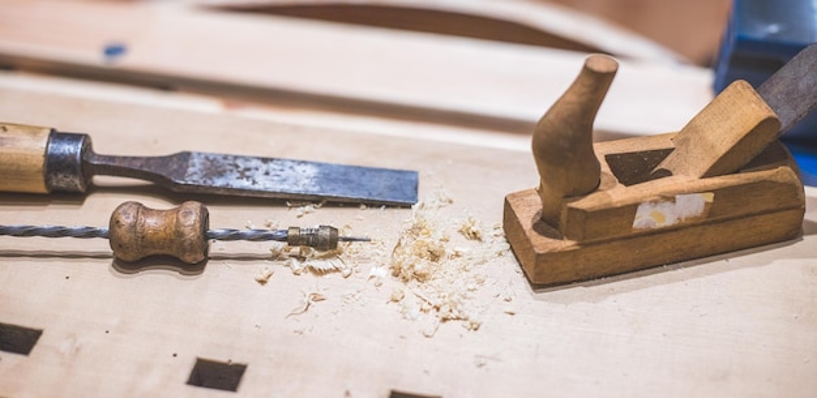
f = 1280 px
What would you say the width of the chisel metal blade at pixel (266,178) is in m? Format: JSON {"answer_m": 0.020}
Which is the bigger of the two objects in reality, the metal ferrule at pixel (67,162) or the chisel metal blade at pixel (266,178)? Format: JSON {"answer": "chisel metal blade"}
distance camera the chisel metal blade at pixel (266,178)
Answer in m. Format: JSON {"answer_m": 0.714}
